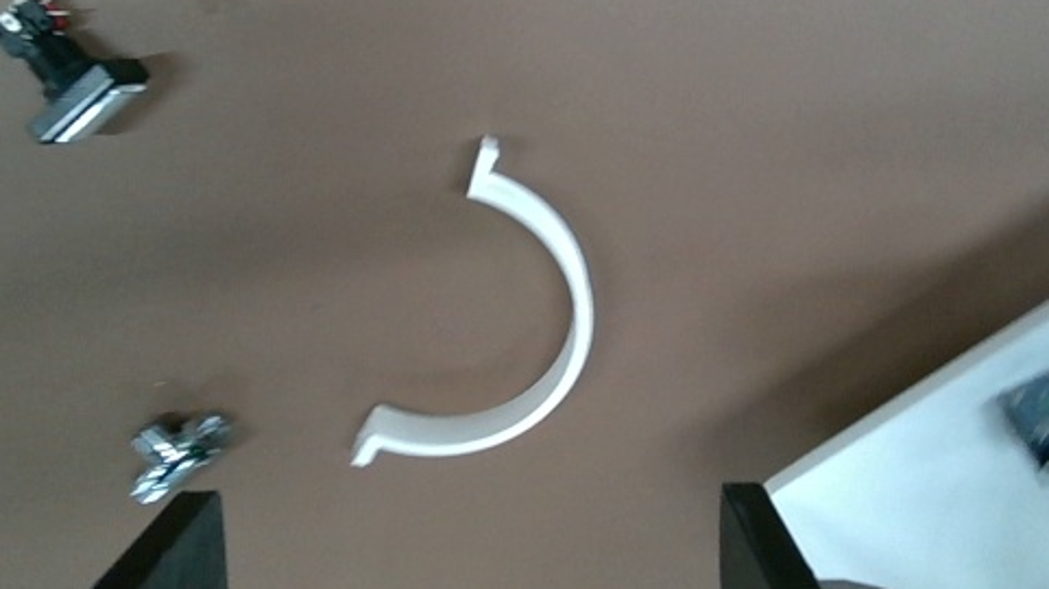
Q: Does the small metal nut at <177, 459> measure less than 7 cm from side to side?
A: yes
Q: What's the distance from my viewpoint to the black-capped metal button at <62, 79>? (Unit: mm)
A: It's 396 mm away.
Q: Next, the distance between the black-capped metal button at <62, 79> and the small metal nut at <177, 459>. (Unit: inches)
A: ~8.5 in
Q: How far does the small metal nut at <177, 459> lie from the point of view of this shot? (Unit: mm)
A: That's 466 mm.
